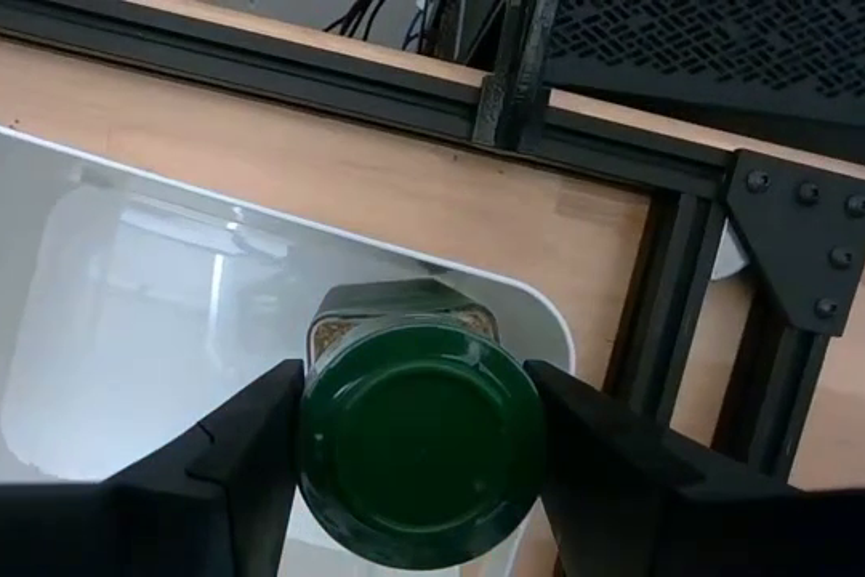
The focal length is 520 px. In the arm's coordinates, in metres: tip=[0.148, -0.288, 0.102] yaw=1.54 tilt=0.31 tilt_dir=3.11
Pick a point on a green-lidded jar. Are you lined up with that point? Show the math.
Green-lidded jar: at (422, 423)
Where the gripper would land: (416, 378)
Gap right in the image ≈ -0.001 m
Gap up in the image ≈ -0.001 m
Image right, in the arm's axes = (cos(yaw), sin(yaw)) = (cos(1.54), sin(1.54)) = (0.031, 1.000)
Image up, in the arm's axes = (-sin(yaw), cos(yaw)) = (-1.000, 0.031)
Move = gap right · image right + gap up · image up = -0.001 · (0.031, 1.000) + (-0.001) · (-1.000, 0.031) = (0.001, -0.001) m
Target = tip + move = (0.148, -0.288) + (0.001, -0.001) = (0.149, -0.289) m
Distance to move = √(0.001² + (-0.001)²) = 0.001 m
Lined up (within 0.02 m)? 0.001 < 0.02, so yes
